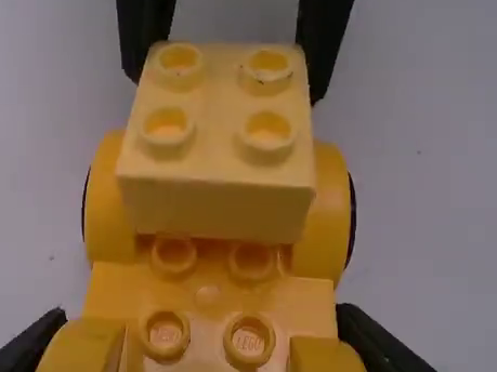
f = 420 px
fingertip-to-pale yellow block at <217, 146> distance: 46 mm.
